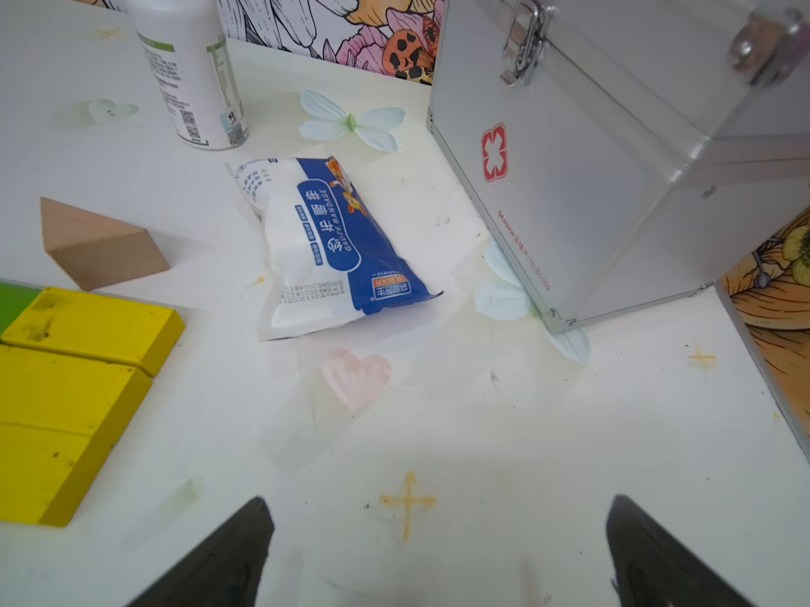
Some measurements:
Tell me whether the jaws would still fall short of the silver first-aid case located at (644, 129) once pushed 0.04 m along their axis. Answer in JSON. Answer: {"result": true}
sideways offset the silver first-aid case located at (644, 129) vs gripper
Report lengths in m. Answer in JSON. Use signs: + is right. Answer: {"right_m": 0.09}
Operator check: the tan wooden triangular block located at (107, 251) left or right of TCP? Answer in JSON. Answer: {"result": "left"}
